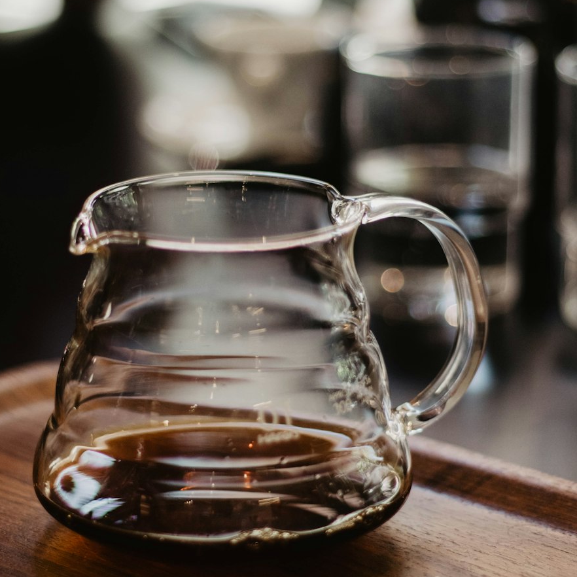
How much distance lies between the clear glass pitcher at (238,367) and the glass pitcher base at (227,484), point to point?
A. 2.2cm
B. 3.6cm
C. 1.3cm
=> B
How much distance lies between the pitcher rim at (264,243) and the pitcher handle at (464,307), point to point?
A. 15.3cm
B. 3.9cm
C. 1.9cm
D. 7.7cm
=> D
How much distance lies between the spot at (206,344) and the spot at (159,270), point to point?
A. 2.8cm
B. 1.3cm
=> A
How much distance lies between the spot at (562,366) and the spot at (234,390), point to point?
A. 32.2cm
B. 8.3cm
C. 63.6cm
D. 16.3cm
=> A
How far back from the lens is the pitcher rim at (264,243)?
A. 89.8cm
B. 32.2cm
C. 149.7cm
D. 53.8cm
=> D
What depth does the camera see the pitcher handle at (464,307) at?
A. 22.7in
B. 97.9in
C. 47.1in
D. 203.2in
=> A
